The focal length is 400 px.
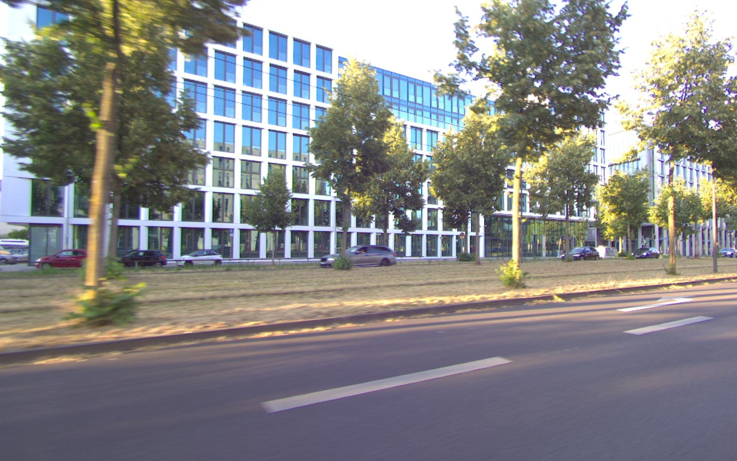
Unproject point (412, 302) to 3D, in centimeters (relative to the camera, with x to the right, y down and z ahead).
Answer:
(91, 145, 839)

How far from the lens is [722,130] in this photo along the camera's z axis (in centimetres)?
1618

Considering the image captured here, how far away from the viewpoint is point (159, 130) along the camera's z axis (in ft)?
52.1

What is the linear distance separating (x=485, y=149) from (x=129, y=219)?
101ft

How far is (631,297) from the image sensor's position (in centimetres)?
1031

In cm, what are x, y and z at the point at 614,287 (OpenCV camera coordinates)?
(734, 163, 1181)

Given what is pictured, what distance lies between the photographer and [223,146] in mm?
41126

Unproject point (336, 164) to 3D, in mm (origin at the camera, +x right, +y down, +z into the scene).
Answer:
(-1792, -3554, 22830)

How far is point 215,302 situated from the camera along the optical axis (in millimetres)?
9068

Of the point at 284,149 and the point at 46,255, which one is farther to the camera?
the point at 284,149

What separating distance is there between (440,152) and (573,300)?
1825cm

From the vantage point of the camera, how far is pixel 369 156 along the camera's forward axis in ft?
70.4

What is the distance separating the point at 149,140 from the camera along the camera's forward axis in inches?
609

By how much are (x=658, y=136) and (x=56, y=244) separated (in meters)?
42.0

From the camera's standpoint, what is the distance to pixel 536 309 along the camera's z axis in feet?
27.3

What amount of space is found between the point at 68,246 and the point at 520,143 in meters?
37.4

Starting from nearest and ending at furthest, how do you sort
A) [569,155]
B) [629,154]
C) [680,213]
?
[629,154], [569,155], [680,213]

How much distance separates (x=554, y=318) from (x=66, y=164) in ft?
59.9

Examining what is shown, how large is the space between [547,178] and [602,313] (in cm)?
2565

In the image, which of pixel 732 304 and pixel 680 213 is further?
pixel 680 213

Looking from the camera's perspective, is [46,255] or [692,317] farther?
[46,255]

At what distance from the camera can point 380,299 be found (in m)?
8.46

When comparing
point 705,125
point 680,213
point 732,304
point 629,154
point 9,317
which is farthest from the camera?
point 680,213
